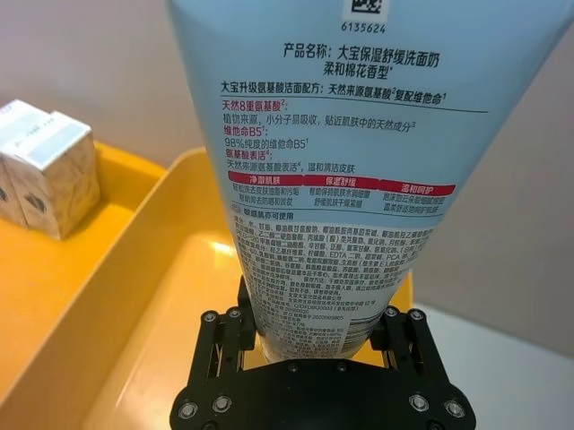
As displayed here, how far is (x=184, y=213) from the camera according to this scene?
332mm

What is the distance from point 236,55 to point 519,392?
17.64 inches

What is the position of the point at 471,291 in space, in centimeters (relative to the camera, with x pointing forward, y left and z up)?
(36.1, -18.8, -7.9)

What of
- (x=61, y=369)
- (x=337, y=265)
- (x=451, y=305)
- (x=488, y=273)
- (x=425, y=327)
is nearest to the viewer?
(x=337, y=265)

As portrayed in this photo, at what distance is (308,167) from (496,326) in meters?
0.413

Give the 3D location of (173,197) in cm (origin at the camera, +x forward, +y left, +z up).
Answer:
(29.5, 9.6, 1.5)

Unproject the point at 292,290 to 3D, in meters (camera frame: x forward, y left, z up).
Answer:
(0.107, -0.001, -0.023)

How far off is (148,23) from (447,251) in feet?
1.017

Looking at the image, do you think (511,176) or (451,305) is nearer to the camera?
(511,176)

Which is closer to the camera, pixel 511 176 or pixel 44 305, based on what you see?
pixel 511 176

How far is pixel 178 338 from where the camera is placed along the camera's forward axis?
1.019 feet

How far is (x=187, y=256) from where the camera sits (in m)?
0.357

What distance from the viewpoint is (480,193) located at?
275 mm

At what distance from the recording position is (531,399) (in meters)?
0.363

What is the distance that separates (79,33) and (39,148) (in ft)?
0.306

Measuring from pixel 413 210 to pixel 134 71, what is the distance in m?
0.272

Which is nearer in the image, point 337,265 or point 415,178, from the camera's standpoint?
point 415,178

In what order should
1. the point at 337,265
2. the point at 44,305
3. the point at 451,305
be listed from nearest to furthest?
the point at 337,265 → the point at 44,305 → the point at 451,305

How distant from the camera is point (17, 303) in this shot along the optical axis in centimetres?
29.4

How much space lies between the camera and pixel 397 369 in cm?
12.8

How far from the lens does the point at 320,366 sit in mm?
121

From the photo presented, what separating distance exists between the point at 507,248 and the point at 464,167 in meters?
0.283

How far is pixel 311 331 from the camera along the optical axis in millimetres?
124
